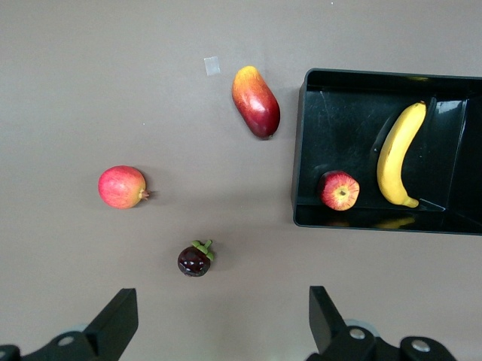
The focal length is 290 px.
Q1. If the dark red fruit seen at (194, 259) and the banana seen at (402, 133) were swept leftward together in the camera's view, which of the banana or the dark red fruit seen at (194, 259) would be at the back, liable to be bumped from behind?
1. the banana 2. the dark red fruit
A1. 1

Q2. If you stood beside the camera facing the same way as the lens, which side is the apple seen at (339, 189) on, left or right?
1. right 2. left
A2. 1

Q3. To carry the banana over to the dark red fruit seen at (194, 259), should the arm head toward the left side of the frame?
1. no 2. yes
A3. 2

